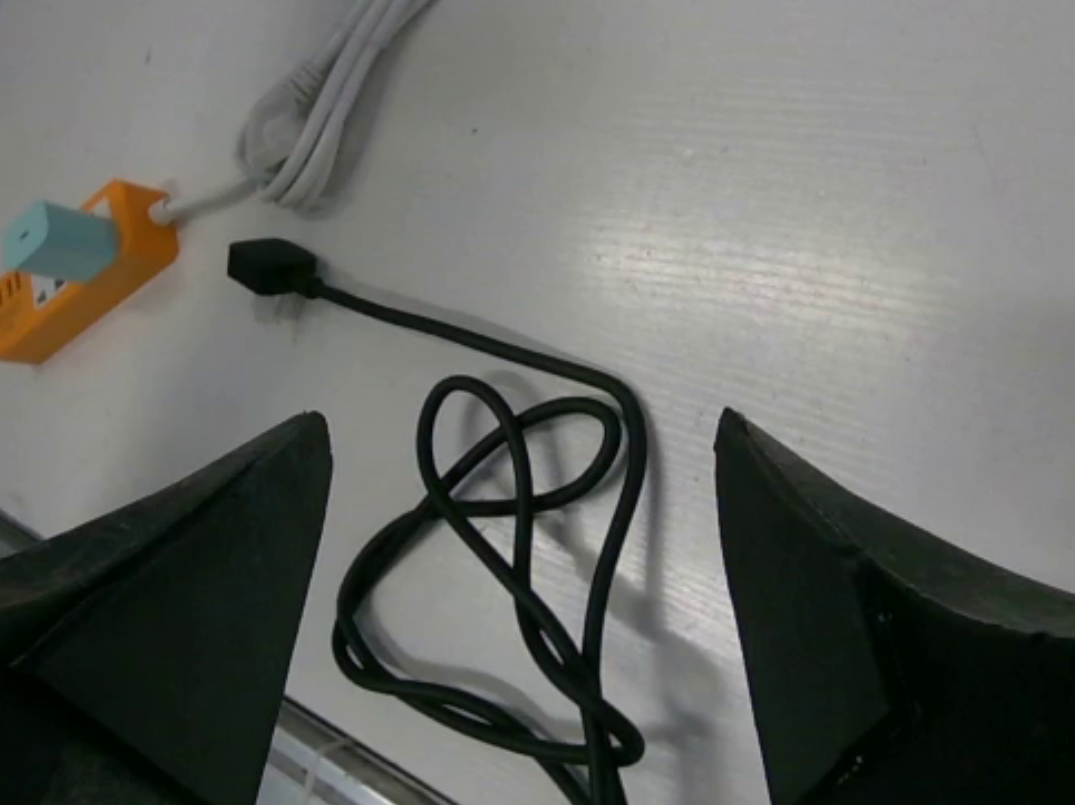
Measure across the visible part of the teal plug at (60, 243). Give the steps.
Real span ~ 3.9 cm
Opposite edges: (52, 277), (69, 209)
Span in the image = sqrt((69 - 52)**2 + (277 - 209)**2) = 70 px
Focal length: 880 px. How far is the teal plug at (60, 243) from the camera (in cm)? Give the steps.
Distance from the camera = focal length * real span / span in the image = 880 * 3.9 / 70 = 49.0 cm
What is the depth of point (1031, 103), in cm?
28.2
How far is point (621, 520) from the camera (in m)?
0.32
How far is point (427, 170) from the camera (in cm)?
41.5
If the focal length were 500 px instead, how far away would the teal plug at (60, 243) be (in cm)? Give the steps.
Distance from the camera = focal length * real span / span in the image = 500 * 3.9 / 70 = 27.9 cm
